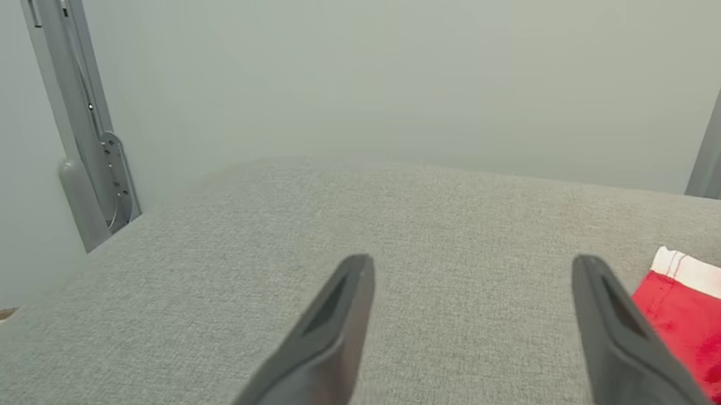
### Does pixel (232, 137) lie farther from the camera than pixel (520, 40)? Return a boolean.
True

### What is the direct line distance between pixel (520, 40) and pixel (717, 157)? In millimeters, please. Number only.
354

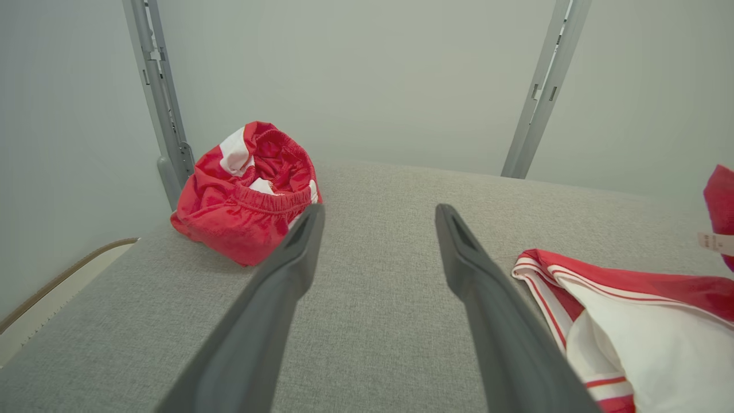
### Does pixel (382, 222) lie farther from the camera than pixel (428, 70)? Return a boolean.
False

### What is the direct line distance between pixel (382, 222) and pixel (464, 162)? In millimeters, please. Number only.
544

